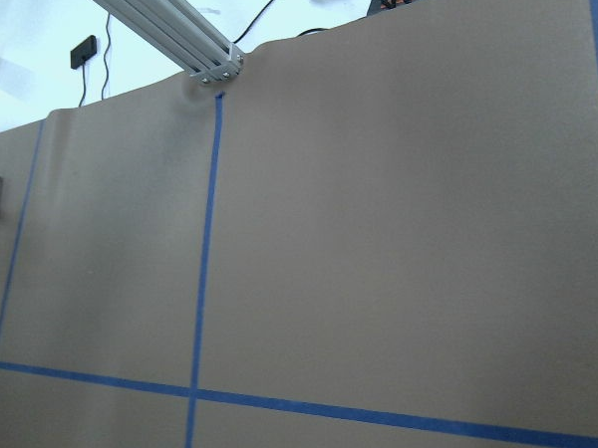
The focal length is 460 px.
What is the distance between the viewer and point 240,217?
58.5cm

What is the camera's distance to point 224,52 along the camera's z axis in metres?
0.536

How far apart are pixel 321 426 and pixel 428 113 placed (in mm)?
325

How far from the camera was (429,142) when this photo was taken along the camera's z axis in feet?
1.484

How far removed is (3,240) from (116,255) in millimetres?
255

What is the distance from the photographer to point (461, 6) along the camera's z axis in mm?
465

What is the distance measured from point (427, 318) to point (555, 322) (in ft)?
0.334

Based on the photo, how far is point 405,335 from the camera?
419 mm

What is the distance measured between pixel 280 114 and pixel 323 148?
0.085 m

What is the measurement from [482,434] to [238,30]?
778 millimetres

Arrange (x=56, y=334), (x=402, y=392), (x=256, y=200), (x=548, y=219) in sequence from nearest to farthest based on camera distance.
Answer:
1. (x=548, y=219)
2. (x=402, y=392)
3. (x=256, y=200)
4. (x=56, y=334)

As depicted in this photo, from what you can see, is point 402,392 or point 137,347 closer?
point 402,392

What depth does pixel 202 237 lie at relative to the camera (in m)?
0.594

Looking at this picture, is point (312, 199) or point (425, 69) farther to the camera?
point (312, 199)

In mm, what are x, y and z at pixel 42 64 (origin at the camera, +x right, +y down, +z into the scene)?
(-681, -425, 1214)

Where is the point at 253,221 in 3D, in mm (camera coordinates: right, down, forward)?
(-56, -3, 569)

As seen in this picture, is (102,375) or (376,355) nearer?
(376,355)

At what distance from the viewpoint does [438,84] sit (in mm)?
461

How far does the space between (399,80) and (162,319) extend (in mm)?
426

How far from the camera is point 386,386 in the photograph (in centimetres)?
41.8

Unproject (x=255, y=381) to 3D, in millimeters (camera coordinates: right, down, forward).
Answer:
(-47, 173, 507)

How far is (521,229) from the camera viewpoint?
1.248 ft

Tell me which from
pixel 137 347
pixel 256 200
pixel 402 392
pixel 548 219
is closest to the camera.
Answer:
pixel 548 219
